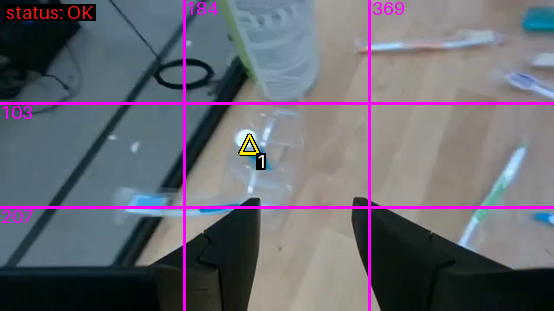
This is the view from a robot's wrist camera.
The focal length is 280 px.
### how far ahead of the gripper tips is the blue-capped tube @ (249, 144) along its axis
Still 19.2 cm.

